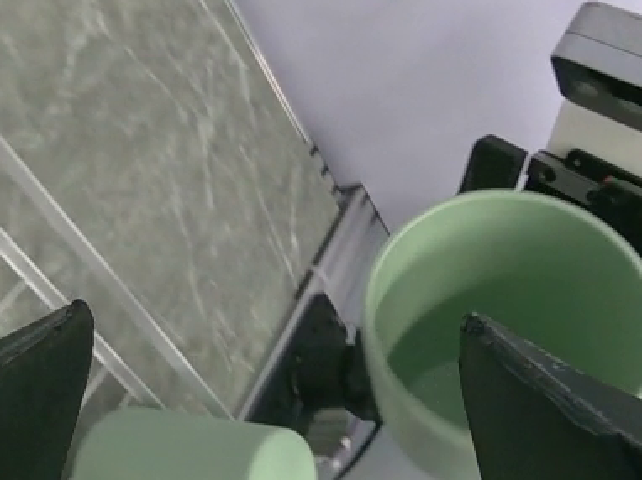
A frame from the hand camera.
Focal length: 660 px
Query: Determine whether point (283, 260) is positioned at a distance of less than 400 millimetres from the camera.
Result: No
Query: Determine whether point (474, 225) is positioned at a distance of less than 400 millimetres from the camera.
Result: Yes
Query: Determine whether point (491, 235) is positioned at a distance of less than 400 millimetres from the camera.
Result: Yes
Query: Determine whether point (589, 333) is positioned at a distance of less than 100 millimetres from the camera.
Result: No
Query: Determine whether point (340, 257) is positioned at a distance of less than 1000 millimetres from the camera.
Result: Yes
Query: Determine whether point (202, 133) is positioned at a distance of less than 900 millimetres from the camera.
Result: Yes
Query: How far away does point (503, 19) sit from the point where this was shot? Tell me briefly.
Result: From the lens, point (503, 19) is about 674 millimetres away.
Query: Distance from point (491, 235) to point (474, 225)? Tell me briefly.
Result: In the real scene, point (474, 225) and point (491, 235) are separated by 8 millimetres, point to point.
